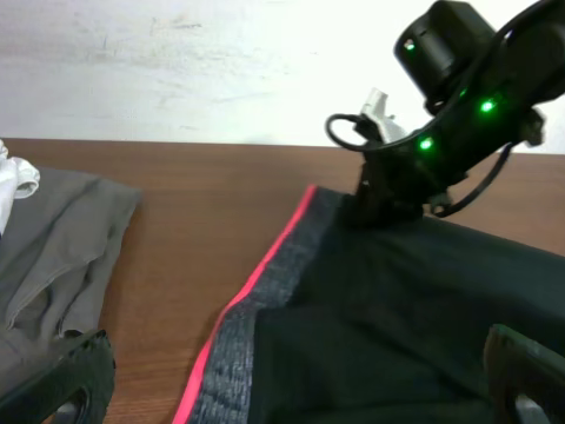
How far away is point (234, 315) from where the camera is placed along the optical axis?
0.32 metres

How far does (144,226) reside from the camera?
0.41m

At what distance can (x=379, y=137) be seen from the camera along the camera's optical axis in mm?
383

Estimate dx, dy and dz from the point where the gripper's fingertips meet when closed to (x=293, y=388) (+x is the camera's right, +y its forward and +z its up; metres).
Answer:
(0.004, 0.169, -0.088)

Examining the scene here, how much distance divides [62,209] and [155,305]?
13.1 cm

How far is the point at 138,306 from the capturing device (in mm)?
320

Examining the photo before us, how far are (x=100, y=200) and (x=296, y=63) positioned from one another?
33.8 cm

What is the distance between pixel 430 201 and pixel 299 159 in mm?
264

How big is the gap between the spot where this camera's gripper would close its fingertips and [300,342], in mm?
212

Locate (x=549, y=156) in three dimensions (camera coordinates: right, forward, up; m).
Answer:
(0.503, 0.691, 0.106)

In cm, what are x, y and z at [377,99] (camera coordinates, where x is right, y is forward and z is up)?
(10.0, 39.7, 11.8)

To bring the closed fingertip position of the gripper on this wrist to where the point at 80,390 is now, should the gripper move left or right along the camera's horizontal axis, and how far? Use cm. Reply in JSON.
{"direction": "left", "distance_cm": 4.7}

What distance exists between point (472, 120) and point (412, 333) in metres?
0.18

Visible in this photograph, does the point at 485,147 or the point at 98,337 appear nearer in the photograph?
the point at 98,337

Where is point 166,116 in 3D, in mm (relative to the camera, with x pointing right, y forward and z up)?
(-174, 585, 145)

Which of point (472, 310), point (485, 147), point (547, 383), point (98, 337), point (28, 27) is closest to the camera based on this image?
point (547, 383)

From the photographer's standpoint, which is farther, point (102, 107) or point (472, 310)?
point (102, 107)

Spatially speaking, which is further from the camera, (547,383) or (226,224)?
(226,224)

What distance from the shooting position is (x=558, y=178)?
607mm

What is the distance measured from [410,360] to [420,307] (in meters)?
0.06

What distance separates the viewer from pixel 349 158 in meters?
0.60

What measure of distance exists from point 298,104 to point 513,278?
0.39 meters

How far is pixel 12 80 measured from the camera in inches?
21.23

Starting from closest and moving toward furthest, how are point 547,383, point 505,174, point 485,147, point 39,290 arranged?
1. point 547,383
2. point 39,290
3. point 485,147
4. point 505,174

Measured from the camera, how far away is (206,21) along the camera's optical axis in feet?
1.72

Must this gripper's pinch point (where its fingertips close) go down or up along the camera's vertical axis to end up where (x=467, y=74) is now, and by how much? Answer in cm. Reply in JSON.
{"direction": "up", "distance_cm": 14.2}

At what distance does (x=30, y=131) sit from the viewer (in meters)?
0.58
